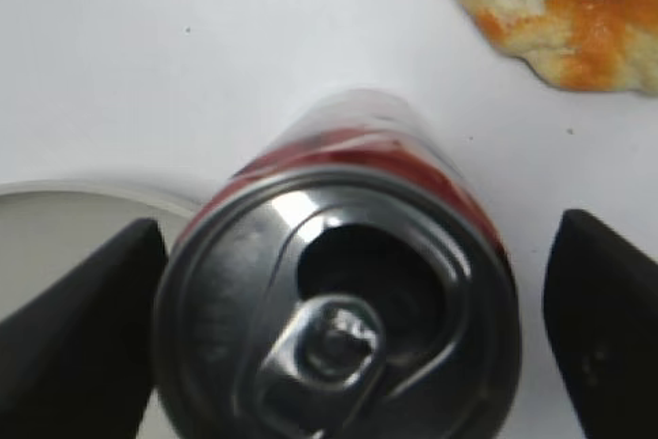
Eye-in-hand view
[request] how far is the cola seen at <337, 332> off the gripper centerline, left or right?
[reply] Left: 0.4 cm.
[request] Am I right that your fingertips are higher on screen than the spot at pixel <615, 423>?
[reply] Yes.
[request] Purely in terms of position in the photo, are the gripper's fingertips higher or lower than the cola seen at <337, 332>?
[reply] Higher.
